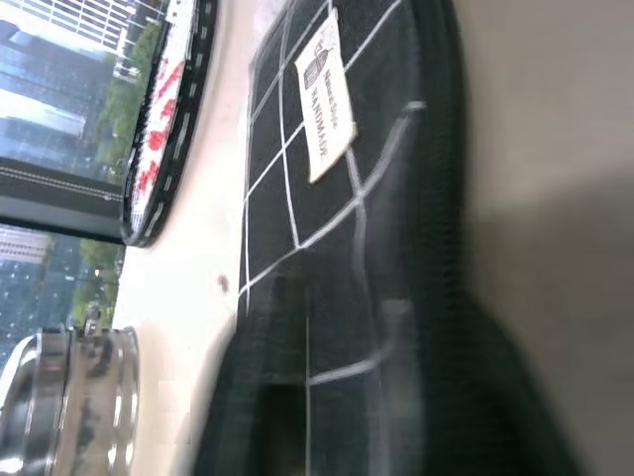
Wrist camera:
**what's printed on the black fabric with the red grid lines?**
The grid lines are white, not red.

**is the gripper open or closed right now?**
Can't tell, the gripper's fingers aren't clearly visible in this view.

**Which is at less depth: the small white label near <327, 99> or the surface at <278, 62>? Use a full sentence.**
Between the surface at <278, 62> and the small white label near <327, 99>, the nearer to the camera turns out to be the small white label near <327, 99>.

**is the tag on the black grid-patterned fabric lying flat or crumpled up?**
It's lying mostly flat against the fabric.

